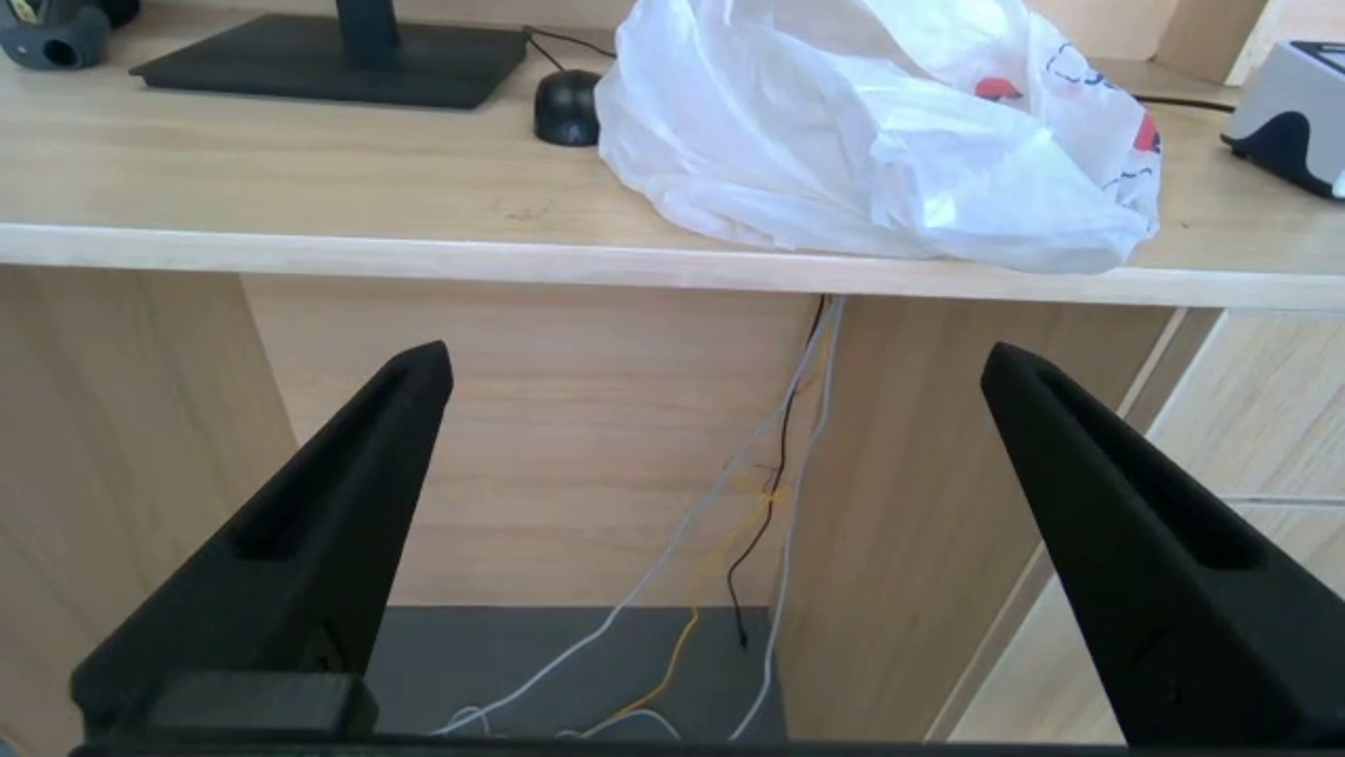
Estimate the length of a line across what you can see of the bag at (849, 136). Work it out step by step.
True span ≈ 30.3 cm
Opposite edges: (602, 136), (1159, 136)
Span in pixels = 1159 − 602 = 557 px
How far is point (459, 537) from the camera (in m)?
1.09
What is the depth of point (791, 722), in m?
1.06
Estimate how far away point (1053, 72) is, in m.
0.40
